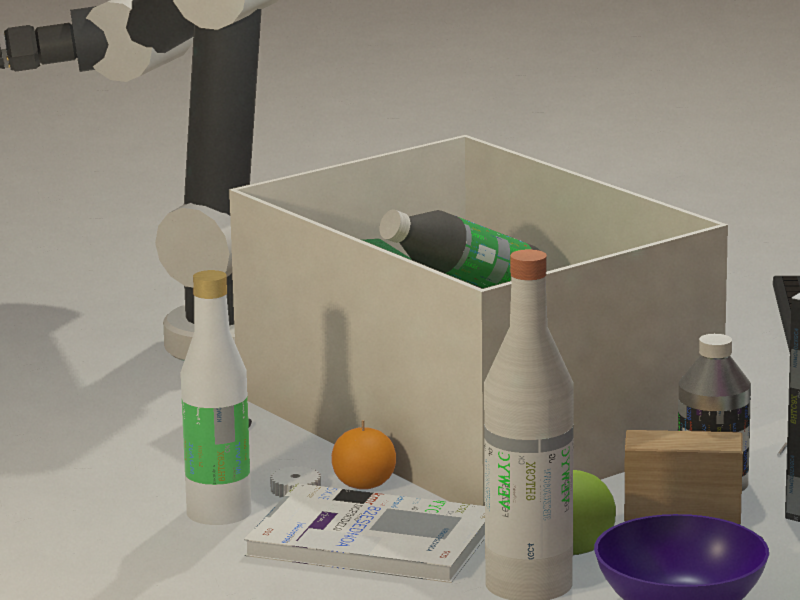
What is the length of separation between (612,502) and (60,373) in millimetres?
721

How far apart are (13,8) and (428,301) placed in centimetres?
204.8

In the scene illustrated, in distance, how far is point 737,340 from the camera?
3.089 metres

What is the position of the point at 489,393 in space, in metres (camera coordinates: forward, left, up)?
(2.448, -0.075, -0.079)

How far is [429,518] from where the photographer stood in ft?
8.594

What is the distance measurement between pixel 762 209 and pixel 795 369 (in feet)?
3.090

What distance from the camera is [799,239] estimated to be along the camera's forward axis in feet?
11.174

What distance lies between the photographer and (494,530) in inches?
97.80

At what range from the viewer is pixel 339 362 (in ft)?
9.166

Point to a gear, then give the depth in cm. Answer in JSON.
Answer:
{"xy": [292, 477], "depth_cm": 273.0}

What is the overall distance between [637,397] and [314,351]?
1.055ft

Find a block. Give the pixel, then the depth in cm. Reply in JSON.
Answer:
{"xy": [683, 474], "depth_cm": 262.3}

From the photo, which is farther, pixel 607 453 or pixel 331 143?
pixel 331 143

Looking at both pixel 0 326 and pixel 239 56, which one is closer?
pixel 239 56

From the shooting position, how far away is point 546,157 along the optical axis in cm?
373.7

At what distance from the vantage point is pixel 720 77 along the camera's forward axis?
4.093 metres

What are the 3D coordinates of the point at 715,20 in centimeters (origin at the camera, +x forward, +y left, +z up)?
(440.3, -47.9, 42.4)

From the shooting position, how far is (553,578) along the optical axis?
8.164ft

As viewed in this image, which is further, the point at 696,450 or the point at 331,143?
the point at 331,143
